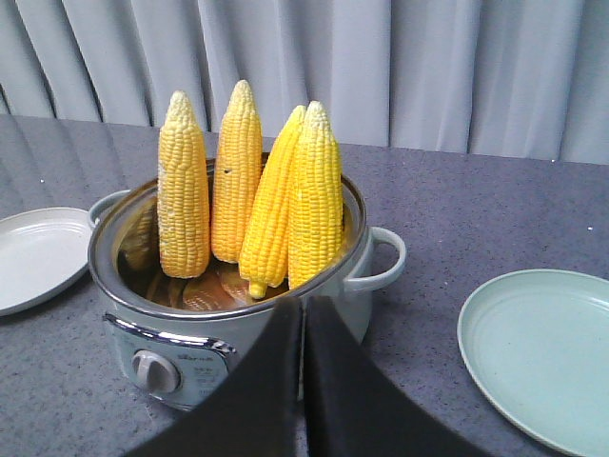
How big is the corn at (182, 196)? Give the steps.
True size ≈ 17.5 cm
Edge pixels: (181, 91), (184, 277)
Size in pixels = √((184 - 181)² + (277 - 91)²) = 186 px
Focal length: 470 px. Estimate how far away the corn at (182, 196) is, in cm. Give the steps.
Distance = focal length × true size / size in pixels = 470 × 17.5 / 186 = 44.2 cm
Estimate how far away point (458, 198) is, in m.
0.65
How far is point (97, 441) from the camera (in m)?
0.40
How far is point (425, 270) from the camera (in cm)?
53.3
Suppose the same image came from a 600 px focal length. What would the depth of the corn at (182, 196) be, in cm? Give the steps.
Distance = focal length × true size / size in pixels = 600 × 17.5 / 186 = 56.5 cm
